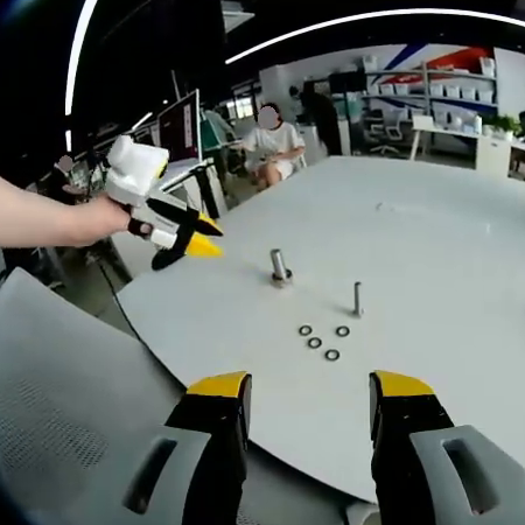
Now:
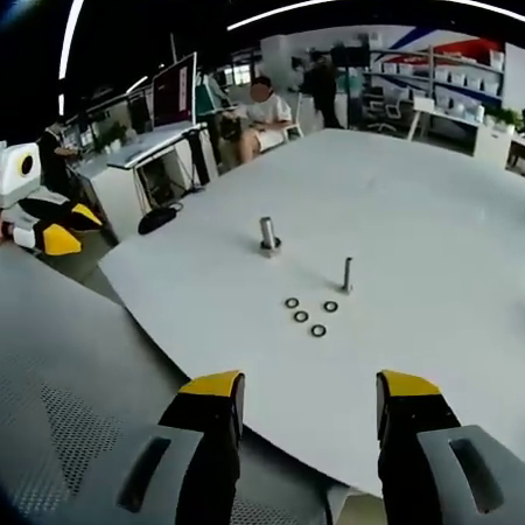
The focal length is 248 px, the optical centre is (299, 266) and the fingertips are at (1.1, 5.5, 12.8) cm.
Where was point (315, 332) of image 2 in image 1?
[329, 357]
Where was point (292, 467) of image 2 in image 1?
[308, 486]
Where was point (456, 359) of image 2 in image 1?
[469, 371]
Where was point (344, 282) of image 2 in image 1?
[355, 307]
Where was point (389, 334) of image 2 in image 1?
[401, 353]
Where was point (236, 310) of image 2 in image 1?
[251, 340]
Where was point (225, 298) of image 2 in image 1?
[240, 329]
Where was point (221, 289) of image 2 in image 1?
[235, 321]
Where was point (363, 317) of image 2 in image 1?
[374, 339]
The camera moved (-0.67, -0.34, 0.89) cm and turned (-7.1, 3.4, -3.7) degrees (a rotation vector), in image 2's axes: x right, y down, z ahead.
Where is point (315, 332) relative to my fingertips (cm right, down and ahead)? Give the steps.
In image 1: (329, 357)
Lens distortion: small
With the camera's turn undone = (329, 357) rotated by (7.1, -3.4, 3.7) degrees = (309, 324)
Disparity in y = 324 - 332 = -8 px, too small to triangulate
Depth ≈ 29.5 cm
Right of the camera ≈ 2.0 cm
Down from the camera ≈ 8.2 cm
From the fingertips = (right, down, depth) - fingertips = (2.0, 8.2, 29.5) - (1.1, 5.5, 12.8) = (0.9, 2.7, 16.7) cm
If I closed now, would that point be between the fingertips? no
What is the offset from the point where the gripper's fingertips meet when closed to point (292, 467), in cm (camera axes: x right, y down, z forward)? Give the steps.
In image 1: (308, 486)
Lens distortion: too large to triangulate
Depth ≈ 18.6 cm
Right of the camera ≈ -0.7 cm
Down from the camera ≈ 20.0 cm
From the fingertips = (right, down, depth) - fingertips = (-0.7, 20.0, 18.6) - (1.1, 5.5, 12.8) = (-1.8, 14.5, 5.8) cm
If I closed now, would that point be between the fingertips? no
